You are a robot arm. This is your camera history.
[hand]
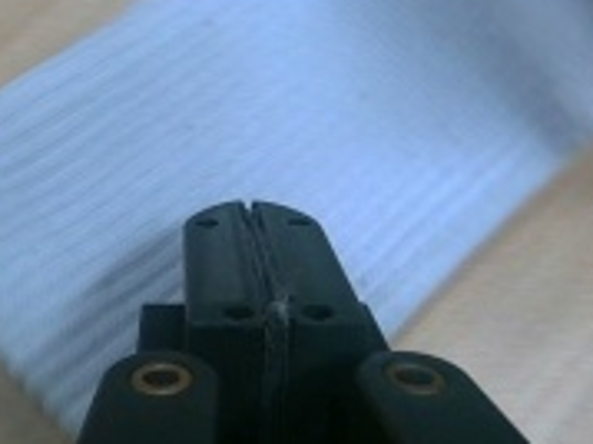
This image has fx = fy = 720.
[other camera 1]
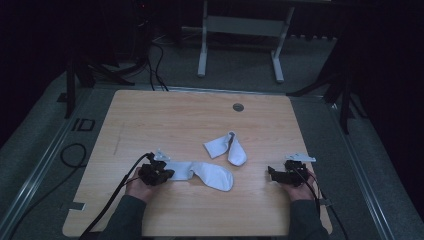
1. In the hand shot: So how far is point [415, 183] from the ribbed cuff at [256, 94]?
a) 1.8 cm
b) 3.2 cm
b)
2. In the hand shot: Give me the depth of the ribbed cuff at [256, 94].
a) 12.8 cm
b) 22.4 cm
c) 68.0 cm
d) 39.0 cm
a)
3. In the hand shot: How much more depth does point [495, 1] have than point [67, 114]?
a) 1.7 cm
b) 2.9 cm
b)
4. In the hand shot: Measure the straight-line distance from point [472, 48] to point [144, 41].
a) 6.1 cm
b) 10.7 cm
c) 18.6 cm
a)
